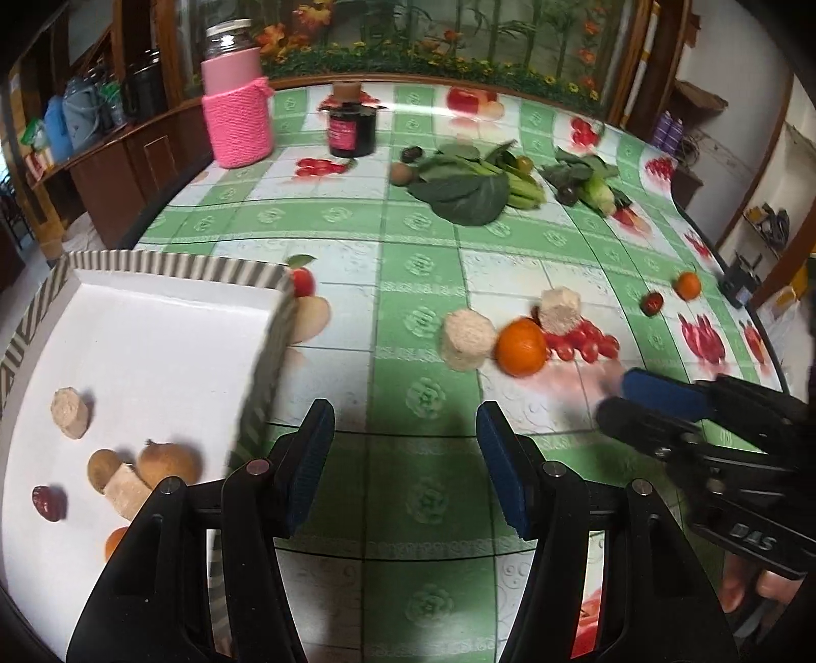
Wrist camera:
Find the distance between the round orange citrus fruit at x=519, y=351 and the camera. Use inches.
6.0 in
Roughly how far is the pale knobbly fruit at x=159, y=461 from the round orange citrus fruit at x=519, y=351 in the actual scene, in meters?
0.180 m
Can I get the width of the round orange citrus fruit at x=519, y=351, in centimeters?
2.9 cm
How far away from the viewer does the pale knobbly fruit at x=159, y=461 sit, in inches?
3.8 in
